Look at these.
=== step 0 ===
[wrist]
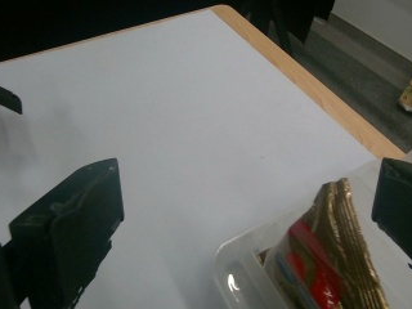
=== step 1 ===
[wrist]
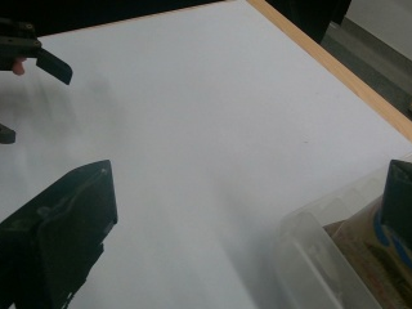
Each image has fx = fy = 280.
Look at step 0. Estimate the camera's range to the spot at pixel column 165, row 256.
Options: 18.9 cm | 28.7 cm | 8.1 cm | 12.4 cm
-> 28.7 cm
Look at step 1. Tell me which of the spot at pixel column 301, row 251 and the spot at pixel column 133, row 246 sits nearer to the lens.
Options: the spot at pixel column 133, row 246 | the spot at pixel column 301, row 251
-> the spot at pixel column 301, row 251
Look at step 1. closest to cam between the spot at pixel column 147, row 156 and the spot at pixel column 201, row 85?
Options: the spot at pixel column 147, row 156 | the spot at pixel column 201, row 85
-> the spot at pixel column 147, row 156
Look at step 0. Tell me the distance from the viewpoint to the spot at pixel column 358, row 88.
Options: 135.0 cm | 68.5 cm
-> 135.0 cm
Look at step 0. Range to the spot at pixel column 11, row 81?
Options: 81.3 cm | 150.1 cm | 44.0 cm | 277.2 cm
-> 44.0 cm
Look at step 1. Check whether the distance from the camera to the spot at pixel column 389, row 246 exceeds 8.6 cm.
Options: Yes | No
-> Yes
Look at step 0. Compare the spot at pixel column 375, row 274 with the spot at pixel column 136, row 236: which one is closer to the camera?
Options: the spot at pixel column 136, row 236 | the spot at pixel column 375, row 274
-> the spot at pixel column 375, row 274
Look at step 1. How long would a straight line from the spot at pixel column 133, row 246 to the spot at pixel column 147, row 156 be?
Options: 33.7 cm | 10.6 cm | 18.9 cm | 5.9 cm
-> 10.6 cm
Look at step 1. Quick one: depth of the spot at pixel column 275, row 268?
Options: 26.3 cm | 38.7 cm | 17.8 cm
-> 26.3 cm
